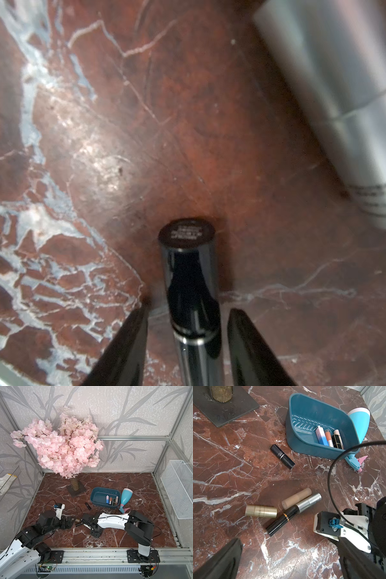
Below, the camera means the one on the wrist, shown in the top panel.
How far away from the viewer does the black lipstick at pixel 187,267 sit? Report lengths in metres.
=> about 0.072 metres
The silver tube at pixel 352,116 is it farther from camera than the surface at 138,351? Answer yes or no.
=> no
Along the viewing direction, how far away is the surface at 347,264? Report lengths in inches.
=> about 3.9 inches
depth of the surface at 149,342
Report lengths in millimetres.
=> about 107 millimetres
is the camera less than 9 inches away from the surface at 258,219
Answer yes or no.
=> yes
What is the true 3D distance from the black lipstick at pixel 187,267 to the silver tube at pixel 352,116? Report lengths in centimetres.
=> about 6.2 centimetres
